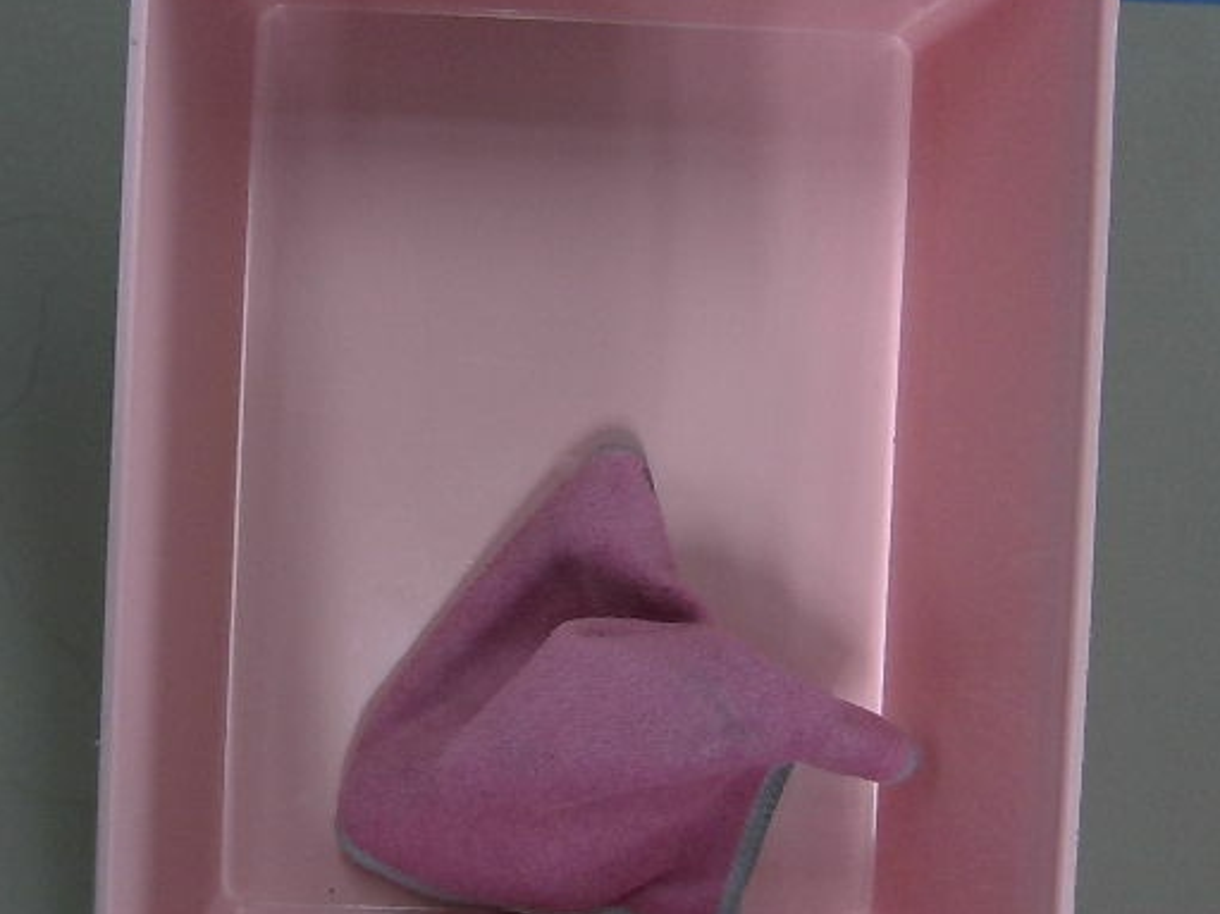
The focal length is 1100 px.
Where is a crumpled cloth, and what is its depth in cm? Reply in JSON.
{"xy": [598, 774], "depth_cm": 32.2}
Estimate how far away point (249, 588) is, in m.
0.373
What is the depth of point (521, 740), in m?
0.324
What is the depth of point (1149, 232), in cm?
37.9
